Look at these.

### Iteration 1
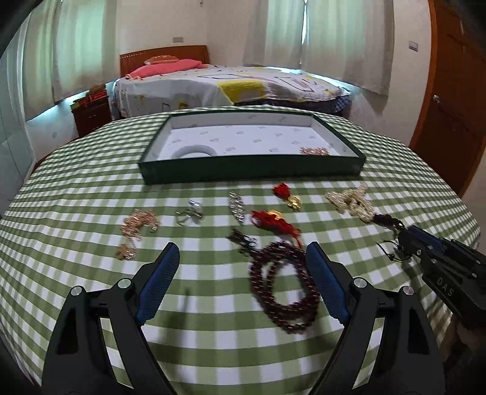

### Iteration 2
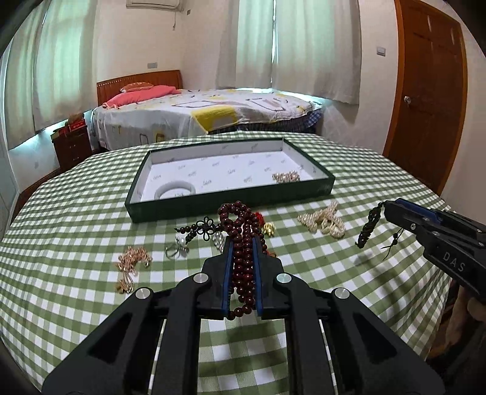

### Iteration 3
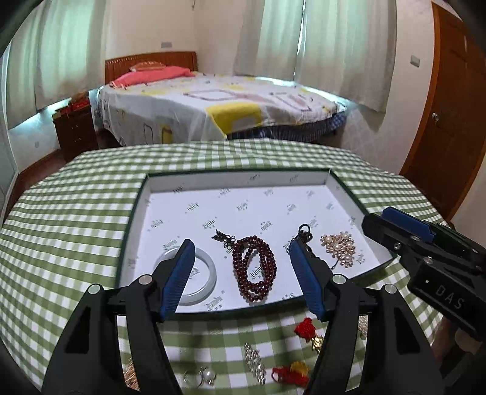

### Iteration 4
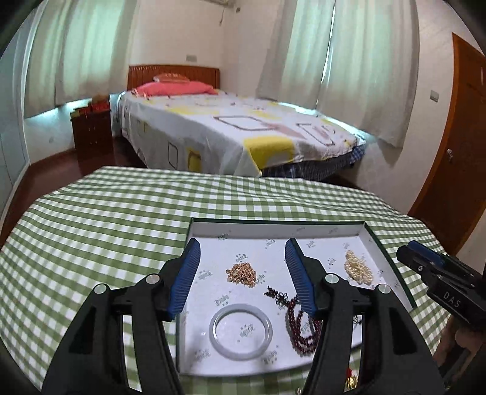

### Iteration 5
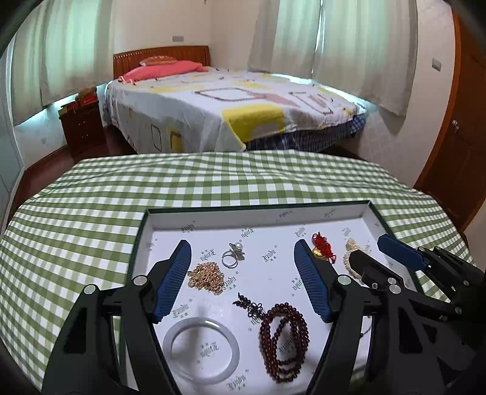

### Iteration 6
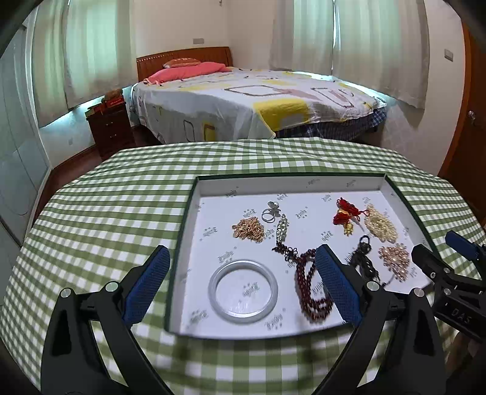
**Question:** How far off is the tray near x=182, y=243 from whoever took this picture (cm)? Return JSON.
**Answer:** {"result_cm": 19.0}

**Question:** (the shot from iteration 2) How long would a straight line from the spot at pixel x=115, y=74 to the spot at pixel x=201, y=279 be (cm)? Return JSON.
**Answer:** {"result_cm": 282.4}

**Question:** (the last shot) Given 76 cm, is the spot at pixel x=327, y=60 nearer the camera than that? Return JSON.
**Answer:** {"result": false}

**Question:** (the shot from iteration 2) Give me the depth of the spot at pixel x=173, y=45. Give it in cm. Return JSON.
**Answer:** {"result_cm": 208.0}

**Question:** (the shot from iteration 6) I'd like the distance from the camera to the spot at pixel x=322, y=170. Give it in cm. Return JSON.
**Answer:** {"result_cm": 32.1}

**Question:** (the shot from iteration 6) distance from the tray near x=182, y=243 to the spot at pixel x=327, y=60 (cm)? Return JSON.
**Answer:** {"result_cm": 190.8}

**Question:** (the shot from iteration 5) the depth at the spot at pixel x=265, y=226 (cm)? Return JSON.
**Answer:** {"result_cm": 24.6}

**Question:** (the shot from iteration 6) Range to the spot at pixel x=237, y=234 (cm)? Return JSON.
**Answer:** {"result_cm": 22.8}

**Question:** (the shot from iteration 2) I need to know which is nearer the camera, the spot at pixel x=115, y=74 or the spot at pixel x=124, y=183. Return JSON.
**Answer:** {"result": "spot at pixel x=124, y=183"}

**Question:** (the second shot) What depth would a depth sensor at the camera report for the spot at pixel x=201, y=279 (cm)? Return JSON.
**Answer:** {"result_cm": 7.4}

